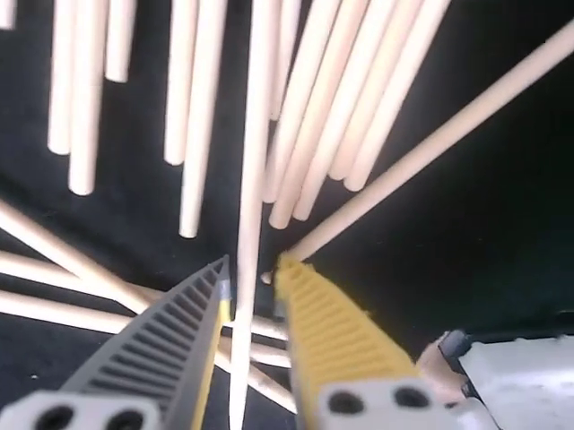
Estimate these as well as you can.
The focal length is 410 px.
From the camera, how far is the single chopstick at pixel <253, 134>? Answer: About 109mm.
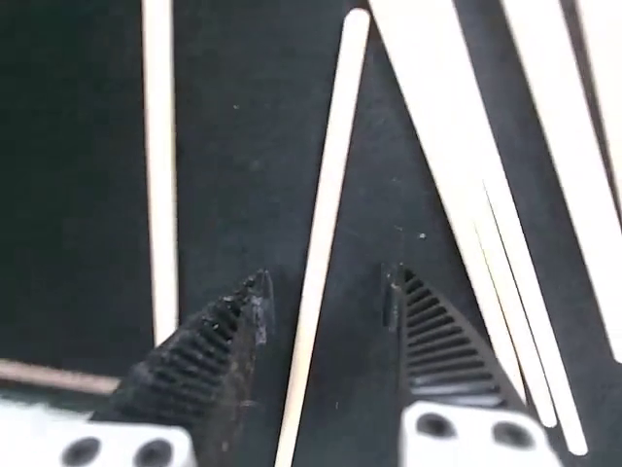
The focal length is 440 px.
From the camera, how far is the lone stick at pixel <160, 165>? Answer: About 117mm.
